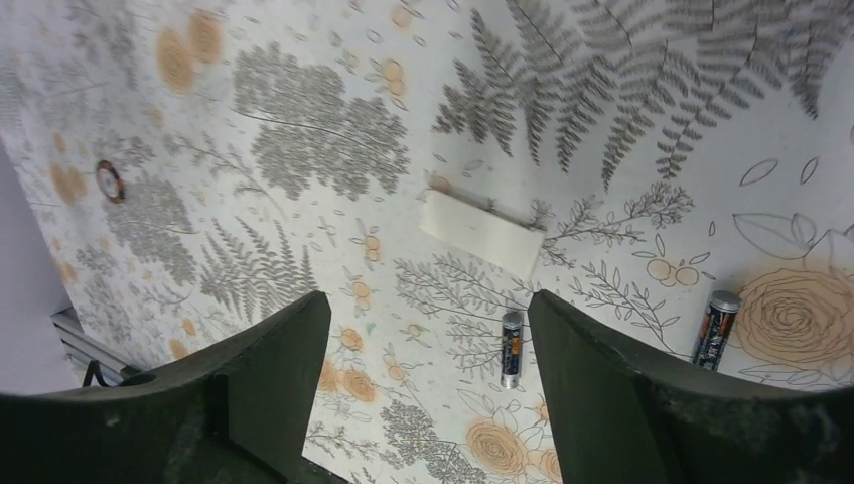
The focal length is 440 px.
The batteries located at (512,349) is on the left or the right of the end effector?
right
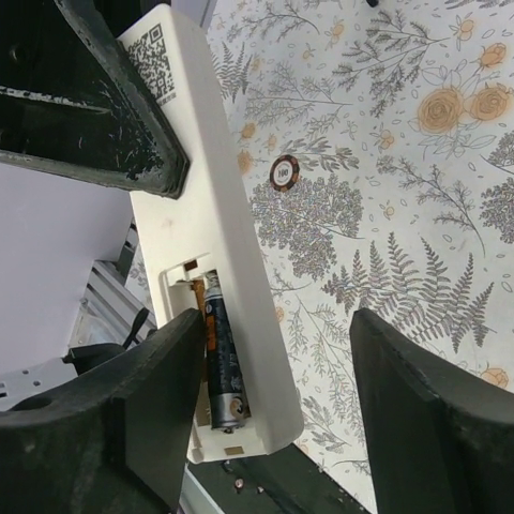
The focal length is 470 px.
The remote located at (201,230) is on the left or the right of the end effector?
left
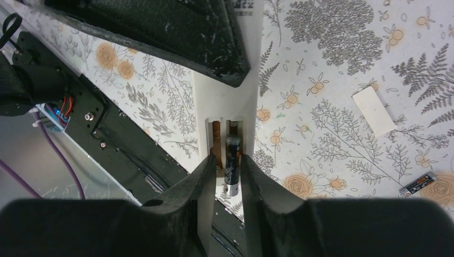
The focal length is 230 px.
The flat white battery cover located at (375,111) is on the left or the right of the end effector?
right
